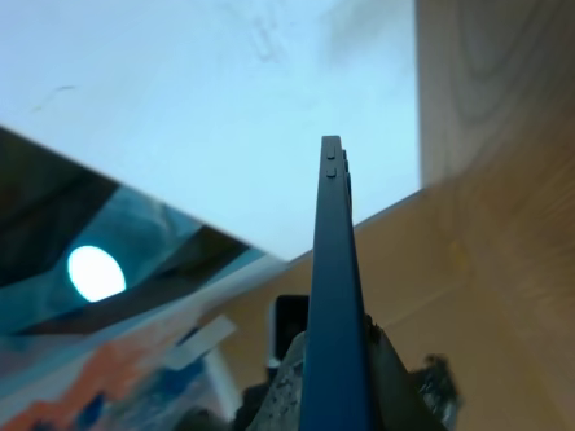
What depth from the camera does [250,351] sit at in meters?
1.00

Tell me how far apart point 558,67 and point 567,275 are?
0.749 ft

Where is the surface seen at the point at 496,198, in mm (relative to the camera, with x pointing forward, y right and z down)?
(464, 242, -19)

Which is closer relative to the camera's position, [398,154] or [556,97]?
[556,97]

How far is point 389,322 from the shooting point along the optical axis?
88.5 cm

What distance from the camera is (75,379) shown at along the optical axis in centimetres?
113.1

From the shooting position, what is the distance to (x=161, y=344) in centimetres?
107.5

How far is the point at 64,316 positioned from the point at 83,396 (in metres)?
0.22

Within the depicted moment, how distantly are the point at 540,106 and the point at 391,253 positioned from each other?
2.210 feet

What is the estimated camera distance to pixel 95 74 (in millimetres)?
333

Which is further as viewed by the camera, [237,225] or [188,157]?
[237,225]

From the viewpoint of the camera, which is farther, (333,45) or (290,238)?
(290,238)

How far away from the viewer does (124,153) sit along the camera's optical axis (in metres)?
0.42

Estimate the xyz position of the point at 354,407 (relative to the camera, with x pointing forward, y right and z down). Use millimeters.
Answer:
(65, 10, 30)

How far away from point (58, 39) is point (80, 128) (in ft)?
0.29

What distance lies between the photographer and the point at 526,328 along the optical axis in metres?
0.64

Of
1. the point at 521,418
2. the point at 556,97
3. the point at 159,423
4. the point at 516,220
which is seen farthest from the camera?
the point at 159,423

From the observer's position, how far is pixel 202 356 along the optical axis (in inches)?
40.80

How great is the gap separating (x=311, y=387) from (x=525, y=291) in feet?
1.88

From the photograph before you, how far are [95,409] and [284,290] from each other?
0.58 metres

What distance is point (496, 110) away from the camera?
1.123ft

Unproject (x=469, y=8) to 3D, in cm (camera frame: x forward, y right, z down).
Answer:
(29.8, 13.5, -15.4)

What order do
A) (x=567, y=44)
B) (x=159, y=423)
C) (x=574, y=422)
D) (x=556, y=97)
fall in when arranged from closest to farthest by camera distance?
1. (x=567, y=44)
2. (x=556, y=97)
3. (x=574, y=422)
4. (x=159, y=423)
